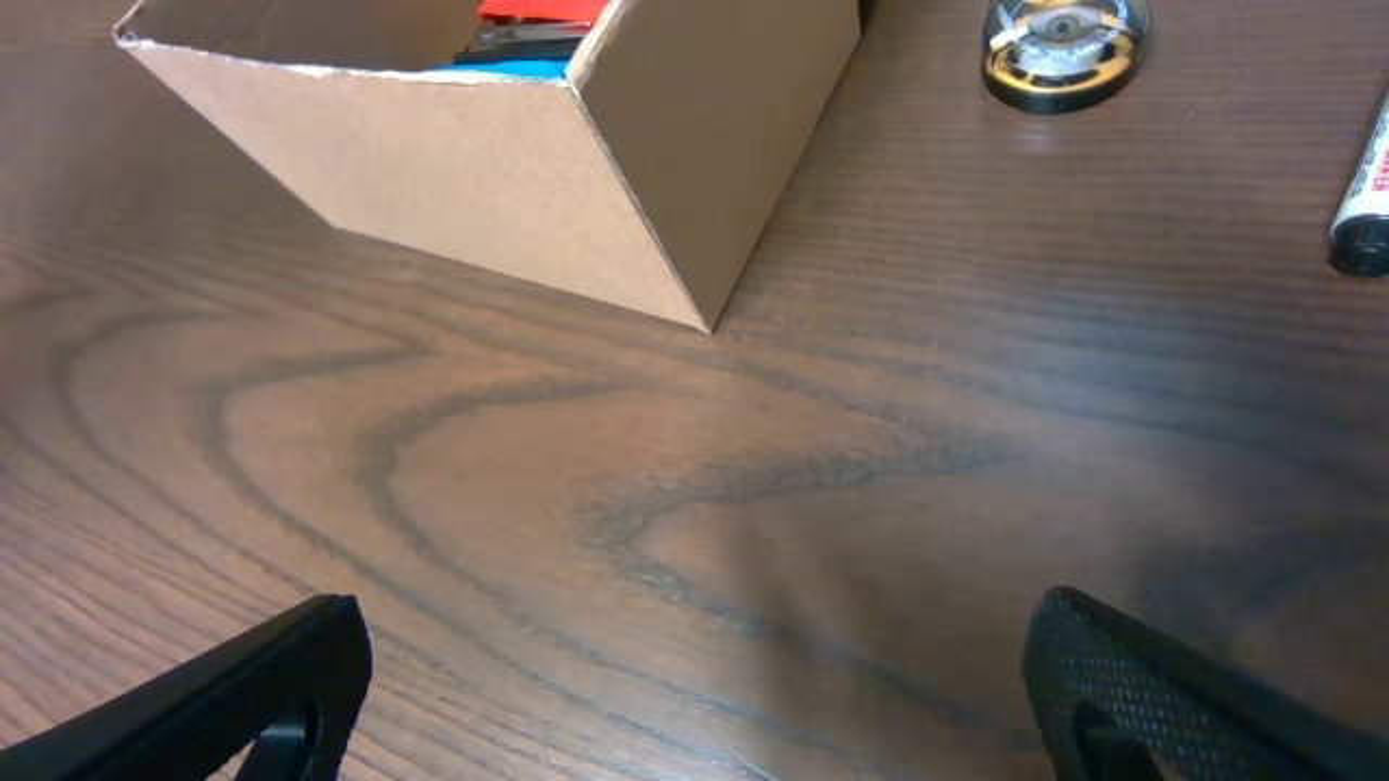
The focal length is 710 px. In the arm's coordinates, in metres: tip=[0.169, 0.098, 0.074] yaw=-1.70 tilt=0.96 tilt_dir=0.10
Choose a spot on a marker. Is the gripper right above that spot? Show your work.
Marker: pixel (1361, 220)
Where the gripper would land: (802, 700)
Gap right in the image: about 0.142 m
Gap up in the image: about 0.100 m
Image right, in the arm's axes = (cos(yaw), sin(yaw)) = (cos(-1.70), sin(-1.70)) = (-0.129, -0.992)
Image up, in the arm's axes = (-sin(yaw), cos(yaw)) = (0.992, -0.129)
Move = gap right * image right + gap up * image up = 0.142 * (-0.129, -0.992) + 0.100 * (0.992, -0.129) = (0.081, -0.154) m
New position = tip + move = (0.169, 0.098) + (0.081, -0.154) = (0.250, -0.056) m
Distance to move = sqrt(0.081^2 + (-0.154)^2) = 0.174 m
Lined up (within 0.02 m)? 0.174 >= 0.02, so no
